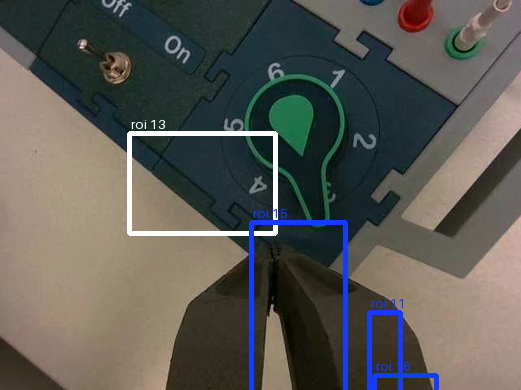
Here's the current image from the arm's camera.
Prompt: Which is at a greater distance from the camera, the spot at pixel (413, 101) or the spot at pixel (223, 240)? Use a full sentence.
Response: Of the spot at pixel (413, 101) and the spot at pixel (223, 240), the more remote from the camera is the spot at pixel (223, 240).

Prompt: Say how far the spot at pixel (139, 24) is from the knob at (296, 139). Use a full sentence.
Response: As the crow flies, the spot at pixel (139, 24) to the knob at (296, 139) is 4.3 inches.

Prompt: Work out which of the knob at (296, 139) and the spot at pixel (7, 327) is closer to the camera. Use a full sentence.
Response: Between the knob at (296, 139) and the spot at pixel (7, 327), the lens is nearest to the knob at (296, 139).

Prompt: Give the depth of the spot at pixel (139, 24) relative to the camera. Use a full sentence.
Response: Measured from the camera, the spot at pixel (139, 24) is 7.0 inches away.

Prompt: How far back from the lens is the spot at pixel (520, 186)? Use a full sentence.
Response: The z-distance from the camera to the spot at pixel (520, 186) is 5.7 inches.

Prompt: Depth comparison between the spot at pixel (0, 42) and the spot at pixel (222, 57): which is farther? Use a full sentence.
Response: Given the spot at pixel (0, 42) and the spot at pixel (222, 57), the farther one from the lens is the spot at pixel (0, 42).

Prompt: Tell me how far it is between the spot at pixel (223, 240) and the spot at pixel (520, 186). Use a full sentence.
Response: distance from the spot at pixel (223, 240) to the spot at pixel (520, 186) is roughly 7.2 inches

